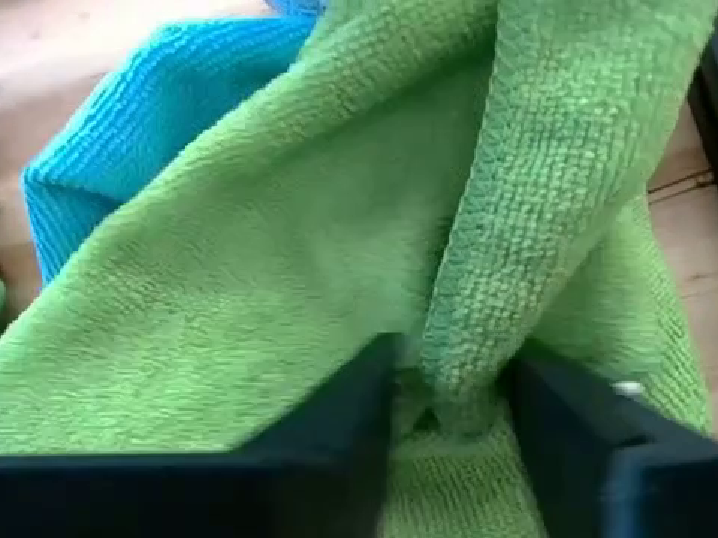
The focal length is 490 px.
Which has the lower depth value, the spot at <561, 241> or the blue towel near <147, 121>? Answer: The spot at <561, 241>.
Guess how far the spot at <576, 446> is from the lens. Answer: 6.6 cm.
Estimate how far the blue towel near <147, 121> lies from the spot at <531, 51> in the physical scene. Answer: 9.4 cm.
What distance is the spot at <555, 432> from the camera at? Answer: 7.3 cm.
